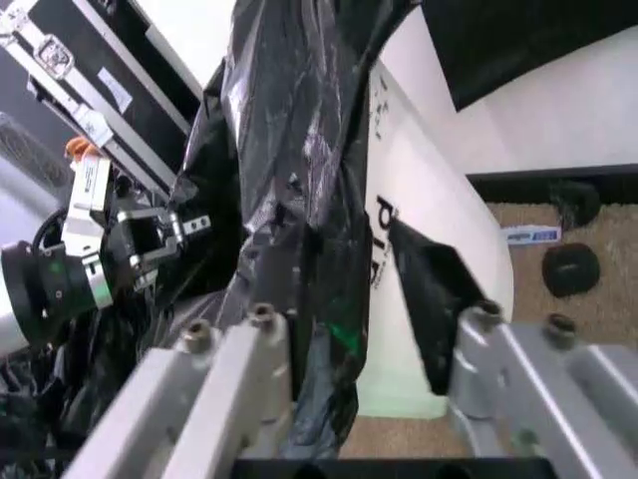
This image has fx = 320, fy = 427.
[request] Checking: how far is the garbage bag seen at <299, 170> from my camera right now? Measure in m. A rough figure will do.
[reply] About 0.14 meters.
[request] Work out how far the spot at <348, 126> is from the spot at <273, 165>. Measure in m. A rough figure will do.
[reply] Estimated: 0.04 meters.
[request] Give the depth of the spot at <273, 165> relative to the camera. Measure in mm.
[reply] I'd estimate 147 millimeters.
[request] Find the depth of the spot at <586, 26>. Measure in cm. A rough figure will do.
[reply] The depth is 32 centimeters.
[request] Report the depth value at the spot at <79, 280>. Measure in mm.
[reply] That's 271 millimeters.
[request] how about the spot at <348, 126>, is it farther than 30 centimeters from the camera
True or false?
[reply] False.
